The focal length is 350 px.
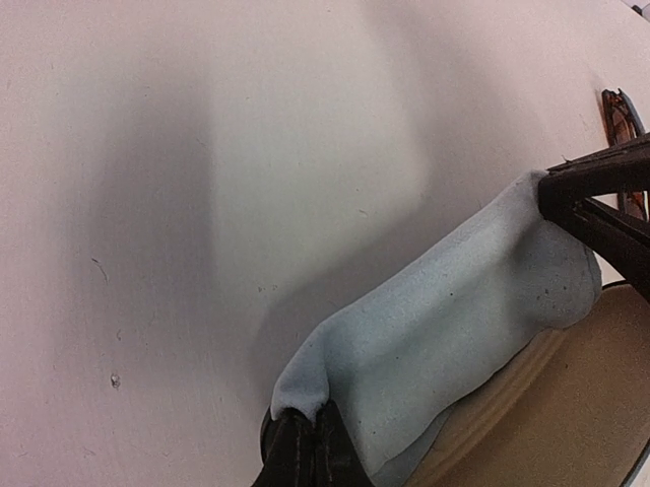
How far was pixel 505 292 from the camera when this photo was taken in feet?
0.40

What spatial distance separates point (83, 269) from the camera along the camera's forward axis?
0.11 m

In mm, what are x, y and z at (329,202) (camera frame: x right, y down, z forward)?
(5, -13, 130)

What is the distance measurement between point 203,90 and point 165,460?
5.64 inches

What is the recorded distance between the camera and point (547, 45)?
0.638 ft

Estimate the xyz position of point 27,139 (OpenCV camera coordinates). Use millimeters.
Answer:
(-124, -42, 109)

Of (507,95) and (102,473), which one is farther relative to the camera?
(507,95)

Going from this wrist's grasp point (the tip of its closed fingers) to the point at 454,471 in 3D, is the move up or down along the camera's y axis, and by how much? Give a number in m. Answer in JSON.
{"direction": "down", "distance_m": 0.044}

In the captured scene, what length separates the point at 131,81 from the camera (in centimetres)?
12.4

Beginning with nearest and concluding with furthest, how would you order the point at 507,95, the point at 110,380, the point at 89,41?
1. the point at 110,380
2. the point at 89,41
3. the point at 507,95

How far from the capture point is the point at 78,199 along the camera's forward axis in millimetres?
110

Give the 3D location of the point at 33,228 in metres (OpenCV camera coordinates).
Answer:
(-0.110, -0.004, 0.104)

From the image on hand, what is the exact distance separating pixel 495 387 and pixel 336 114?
5.20 inches

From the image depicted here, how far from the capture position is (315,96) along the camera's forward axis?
13.9cm

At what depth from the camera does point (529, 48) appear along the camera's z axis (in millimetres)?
186

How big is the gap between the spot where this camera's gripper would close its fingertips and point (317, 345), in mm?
22

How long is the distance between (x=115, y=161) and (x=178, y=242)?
1.67 inches

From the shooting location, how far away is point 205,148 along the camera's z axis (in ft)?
0.41

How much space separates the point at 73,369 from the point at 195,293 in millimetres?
56

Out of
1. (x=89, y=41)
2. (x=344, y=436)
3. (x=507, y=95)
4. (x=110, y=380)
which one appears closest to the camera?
(x=344, y=436)

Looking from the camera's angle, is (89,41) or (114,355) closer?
(114,355)

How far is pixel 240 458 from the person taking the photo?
0.10 metres

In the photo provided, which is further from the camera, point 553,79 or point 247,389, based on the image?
point 553,79

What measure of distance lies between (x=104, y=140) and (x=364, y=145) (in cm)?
10.6

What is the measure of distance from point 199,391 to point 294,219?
7.0cm

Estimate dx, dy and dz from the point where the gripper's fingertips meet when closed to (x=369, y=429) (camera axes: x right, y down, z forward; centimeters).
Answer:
(1.9, 1.2, 1.1)

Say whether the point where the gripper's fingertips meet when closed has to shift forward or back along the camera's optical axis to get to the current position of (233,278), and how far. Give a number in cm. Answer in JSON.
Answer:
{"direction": "forward", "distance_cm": 2.4}
